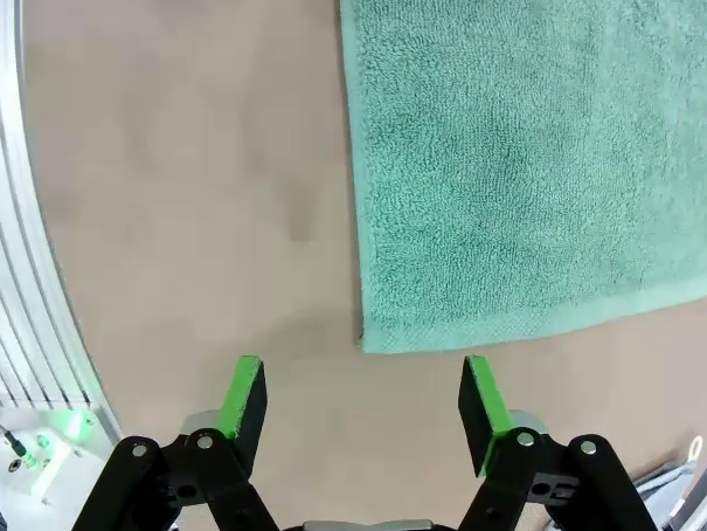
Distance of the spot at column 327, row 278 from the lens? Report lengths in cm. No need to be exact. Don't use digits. twenty centimetres
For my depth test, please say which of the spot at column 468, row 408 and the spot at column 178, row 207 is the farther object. the spot at column 178, row 207
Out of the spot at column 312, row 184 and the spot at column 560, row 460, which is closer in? the spot at column 560, row 460
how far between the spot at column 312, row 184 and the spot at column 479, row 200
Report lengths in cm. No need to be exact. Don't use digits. eight centimetres
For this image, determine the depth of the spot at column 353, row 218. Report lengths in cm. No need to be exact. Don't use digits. nineteen centimetres
